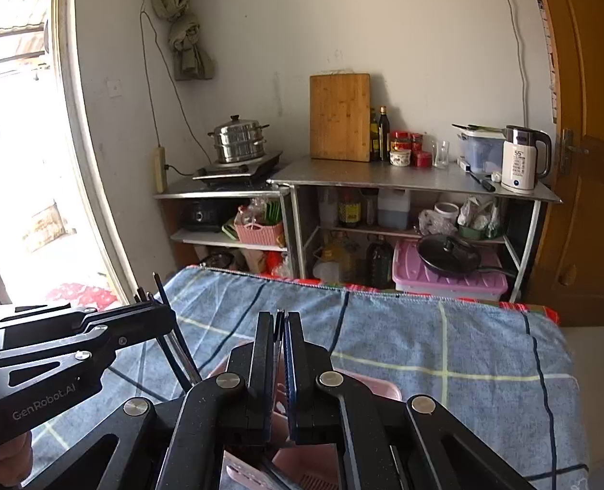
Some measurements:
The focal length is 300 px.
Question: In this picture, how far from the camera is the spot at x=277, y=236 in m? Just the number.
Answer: 1.28

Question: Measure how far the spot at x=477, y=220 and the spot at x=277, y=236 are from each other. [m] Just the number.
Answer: 0.96

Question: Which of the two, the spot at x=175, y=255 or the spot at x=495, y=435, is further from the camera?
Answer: spot at x=175, y=255

